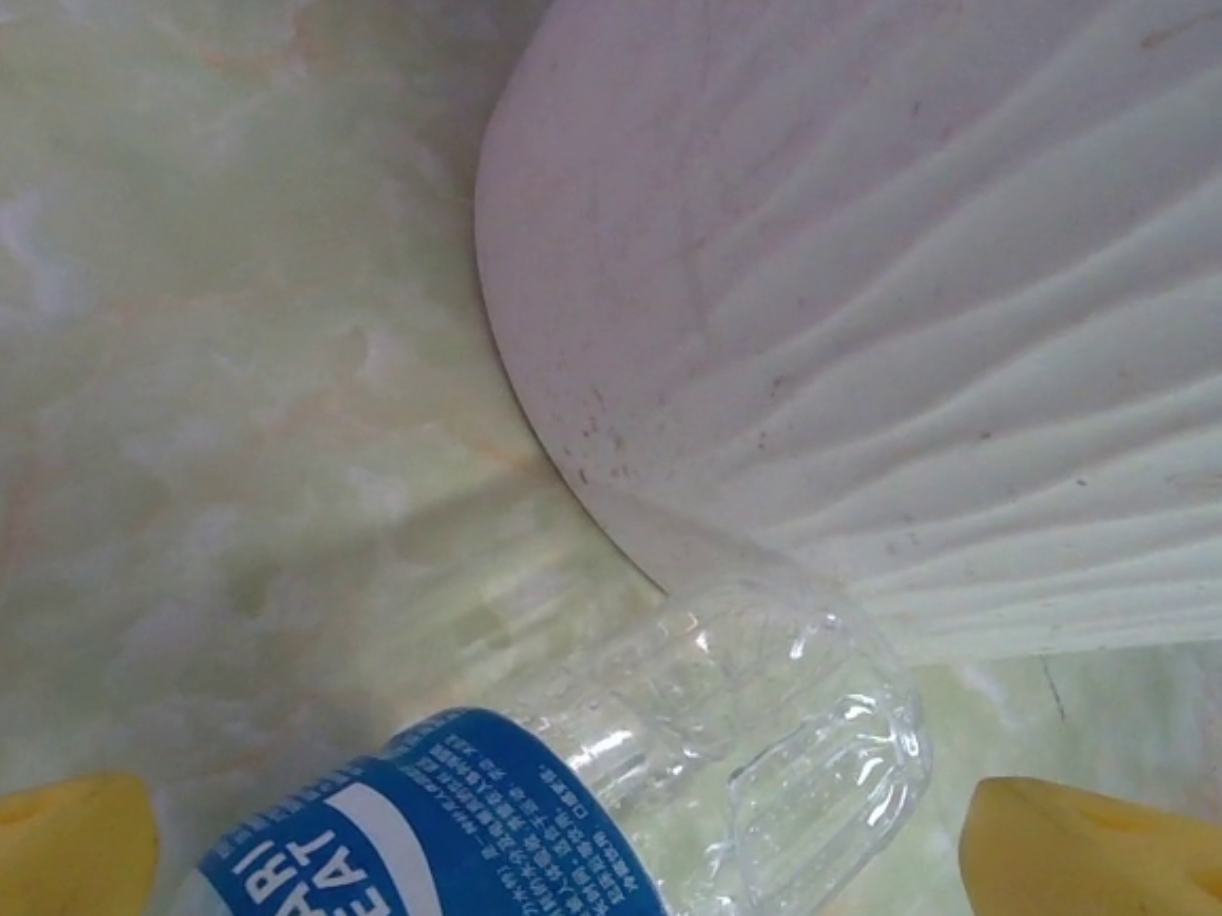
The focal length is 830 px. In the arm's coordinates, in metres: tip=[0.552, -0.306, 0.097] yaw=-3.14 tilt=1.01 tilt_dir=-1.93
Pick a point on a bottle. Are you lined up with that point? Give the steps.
Bottle: pixel (600, 843)
Going straight down, the gripper lands at: (480, 778)
Error right in the image ≈ 0.015 m
Error up in the image ≈ -0.008 m
Image right, in the arm's axes = (cos(yaw), sin(yaw)) = (cos(-3.14), sin(-3.14)) = (-1.000, -0.002)
Image up, in the arm's axes = (-sin(yaw), cos(yaw)) = (0.002, -1.000)
Move = error right * image right + error up * image up = 0.015 * (-1.000, -0.002) + (-0.008) * (0.002, -1.000) = (-0.015, 0.008) m
New position = tip + move = (0.552, -0.306) + (-0.015, 0.008) = (0.537, -0.298) m
Distance to move = sqrt((-0.015)^2 + 0.008^2) = 0.017 m
Lined up (within 0.02 m)? 0.017 < 0.02, so yes
